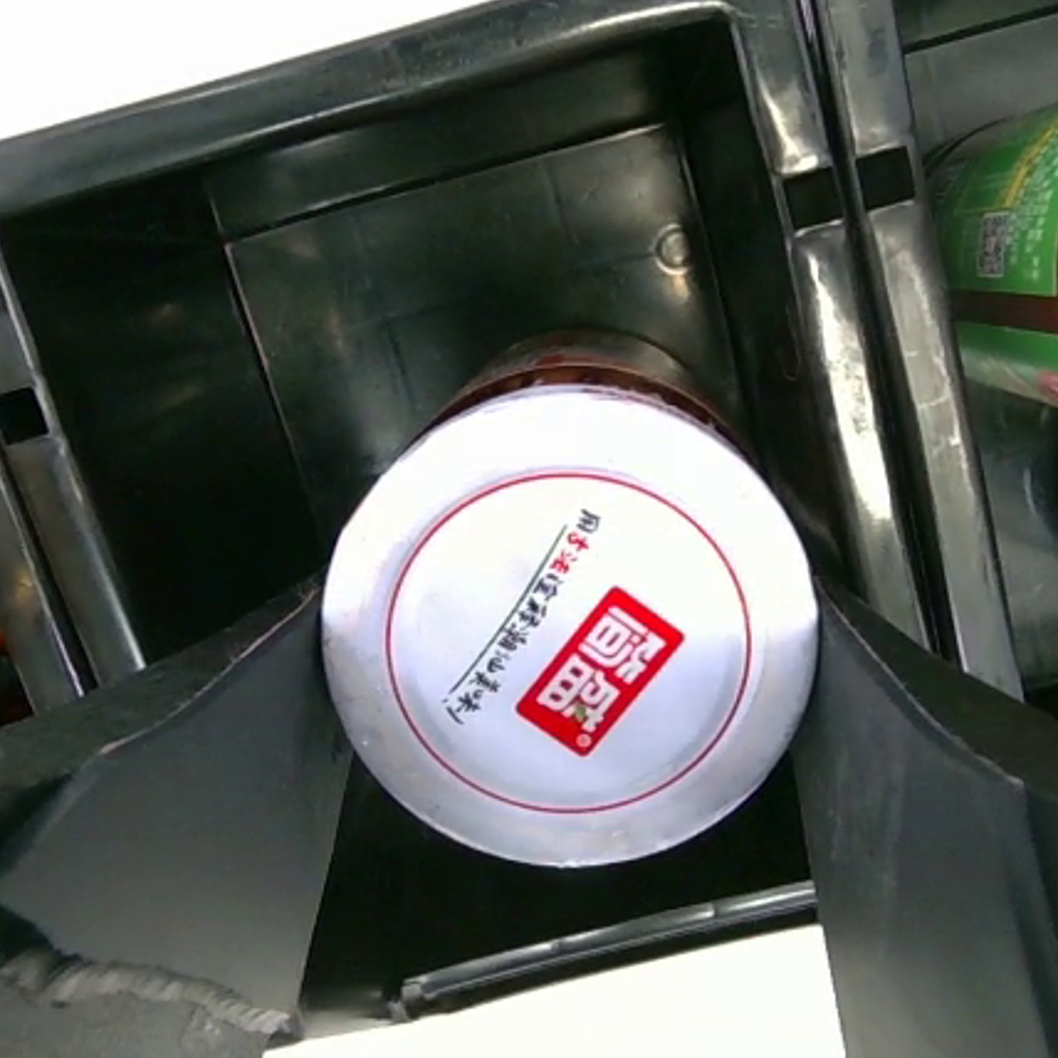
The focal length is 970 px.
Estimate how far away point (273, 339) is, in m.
0.205
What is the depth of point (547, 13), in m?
0.122
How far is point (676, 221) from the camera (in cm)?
20.1
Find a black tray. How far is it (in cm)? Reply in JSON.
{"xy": [446, 45], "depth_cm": 12.2}
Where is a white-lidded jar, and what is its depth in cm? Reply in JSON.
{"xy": [569, 651], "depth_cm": 11.8}
